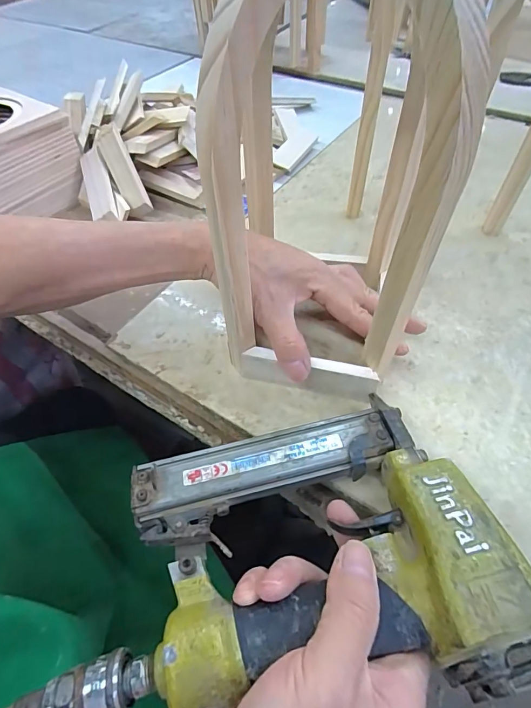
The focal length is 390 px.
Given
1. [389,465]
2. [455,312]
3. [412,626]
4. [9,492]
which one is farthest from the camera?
[9,492]

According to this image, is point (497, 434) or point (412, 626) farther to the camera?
point (497, 434)

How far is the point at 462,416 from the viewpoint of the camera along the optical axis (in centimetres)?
28.4

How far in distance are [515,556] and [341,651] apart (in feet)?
0.301

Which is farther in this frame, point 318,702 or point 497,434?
point 497,434

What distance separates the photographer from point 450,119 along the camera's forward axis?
0.144 metres

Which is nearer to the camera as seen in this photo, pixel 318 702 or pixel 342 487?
pixel 318 702

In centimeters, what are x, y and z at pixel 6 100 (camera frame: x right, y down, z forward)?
(-28.7, -28.3, 41.6)

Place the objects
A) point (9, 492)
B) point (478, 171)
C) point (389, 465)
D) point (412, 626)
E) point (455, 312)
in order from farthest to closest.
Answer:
point (478, 171), point (9, 492), point (455, 312), point (389, 465), point (412, 626)

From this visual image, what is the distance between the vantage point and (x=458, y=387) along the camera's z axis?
29.7 centimetres

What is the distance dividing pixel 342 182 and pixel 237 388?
12.23 inches

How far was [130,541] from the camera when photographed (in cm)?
43.6

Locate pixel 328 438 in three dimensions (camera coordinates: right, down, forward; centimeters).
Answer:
(3.9, 5.2, 25.1)

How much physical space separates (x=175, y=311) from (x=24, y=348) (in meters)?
0.301

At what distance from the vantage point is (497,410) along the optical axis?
285 millimetres

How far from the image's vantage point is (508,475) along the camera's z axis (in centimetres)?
25.9

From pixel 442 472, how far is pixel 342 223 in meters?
0.291

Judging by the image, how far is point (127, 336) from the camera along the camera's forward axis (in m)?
0.334

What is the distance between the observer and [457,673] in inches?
6.87

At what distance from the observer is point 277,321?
0.849 feet

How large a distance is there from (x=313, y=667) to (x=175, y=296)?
29.0cm

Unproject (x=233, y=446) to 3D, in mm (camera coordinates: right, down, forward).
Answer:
(-21, 58, 254)

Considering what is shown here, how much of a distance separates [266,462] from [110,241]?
0.175 meters
